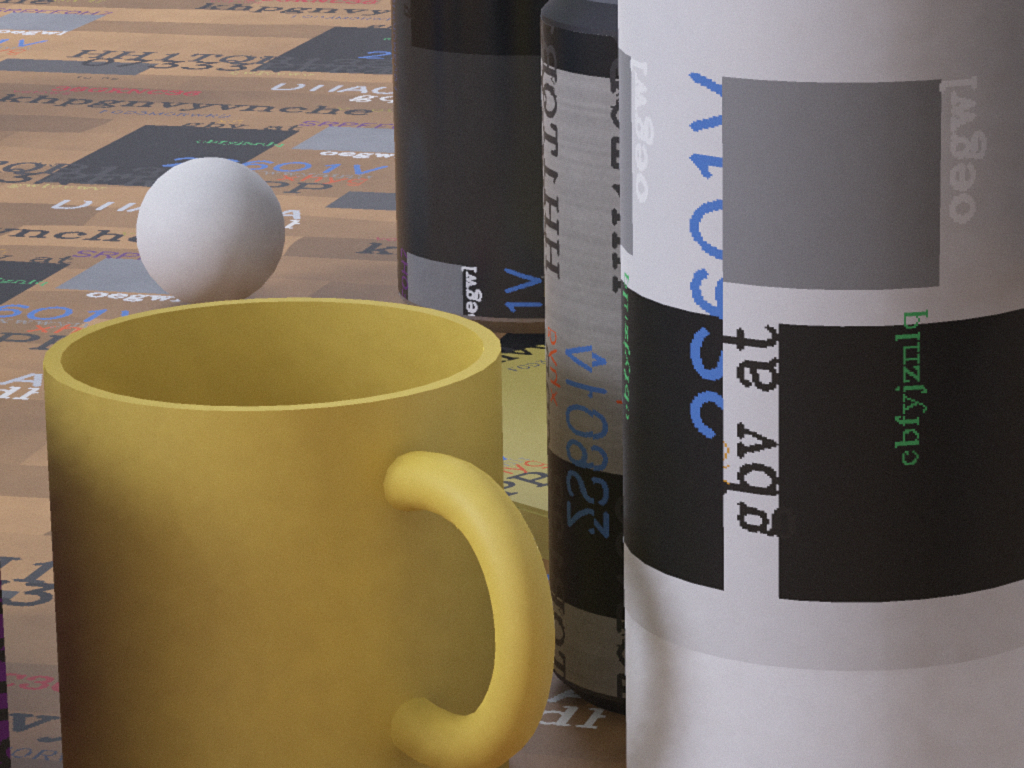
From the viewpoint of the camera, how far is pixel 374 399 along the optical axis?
0.658m

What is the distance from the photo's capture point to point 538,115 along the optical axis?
1.001 m

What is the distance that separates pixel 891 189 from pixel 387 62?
807 mm

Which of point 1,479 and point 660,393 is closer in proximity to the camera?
point 660,393

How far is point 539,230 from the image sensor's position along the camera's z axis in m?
1.009

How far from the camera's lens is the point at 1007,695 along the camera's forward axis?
0.645 metres

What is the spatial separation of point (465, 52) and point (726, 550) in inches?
15.10

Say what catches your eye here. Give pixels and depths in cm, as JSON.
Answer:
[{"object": "mug", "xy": [290, 541], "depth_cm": 65.8}]

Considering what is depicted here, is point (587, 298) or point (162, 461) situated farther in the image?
point (587, 298)

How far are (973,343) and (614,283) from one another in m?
0.101

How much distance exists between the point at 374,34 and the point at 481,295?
0.467 meters

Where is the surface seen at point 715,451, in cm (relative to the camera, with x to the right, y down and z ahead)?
(3.3, 1.1, 63.4)

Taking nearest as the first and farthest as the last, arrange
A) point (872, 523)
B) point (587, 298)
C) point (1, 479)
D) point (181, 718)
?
point (872, 523), point (181, 718), point (587, 298), point (1, 479)

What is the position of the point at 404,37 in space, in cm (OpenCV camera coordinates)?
(-2.8, -9.0, 101.7)

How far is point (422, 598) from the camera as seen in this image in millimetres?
671

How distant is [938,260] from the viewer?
61.9cm

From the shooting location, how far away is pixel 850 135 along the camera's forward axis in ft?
2.010

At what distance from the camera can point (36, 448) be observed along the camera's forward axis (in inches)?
36.28
